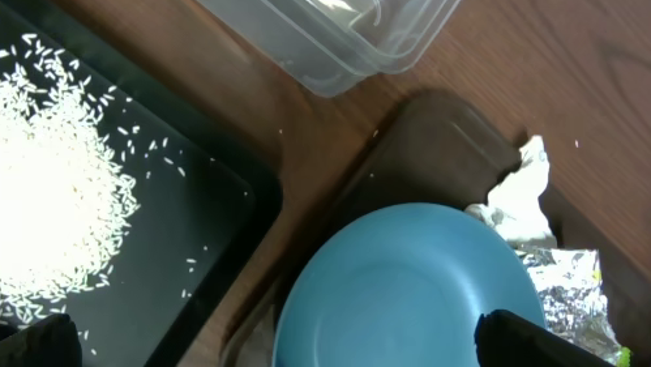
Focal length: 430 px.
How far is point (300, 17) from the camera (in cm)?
24.0
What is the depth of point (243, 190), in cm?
29.7
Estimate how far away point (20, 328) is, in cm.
25.3
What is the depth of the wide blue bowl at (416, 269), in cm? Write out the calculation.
Physical size ~ 18.7 cm
Opposite edges: (283, 311), (542, 311)
Size in pixels = 542 - 283 = 259 px
Depth = focal length * physical size / size in pixels = 430 * 18.7 / 259 = 31.0 cm
